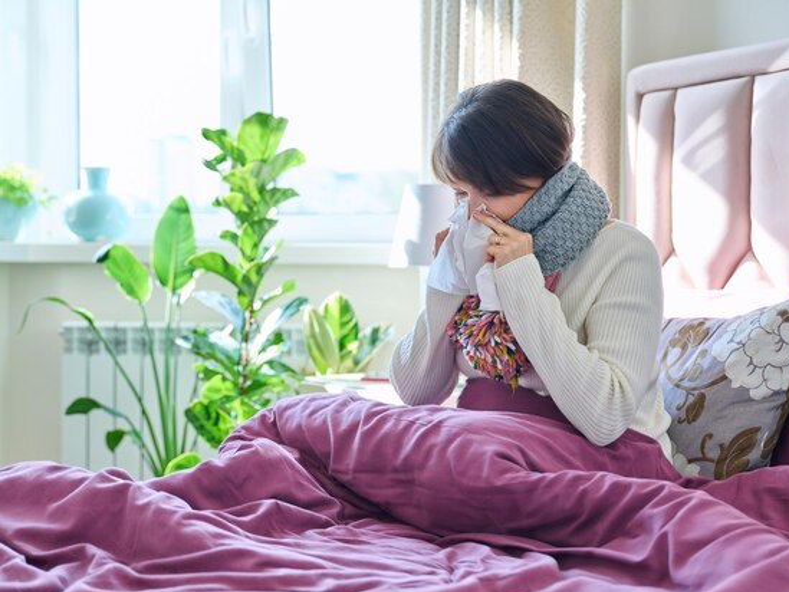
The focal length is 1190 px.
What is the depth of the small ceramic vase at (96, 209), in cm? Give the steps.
Endpoints: (96, 166), (96, 242)
Real span ≈ 24.7 cm
Span in the image = 242 − 166 = 76 px
Depth = focal length × real span ÷ span in the image = 1190 × 24.7 ÷ 76 = 386.8 cm
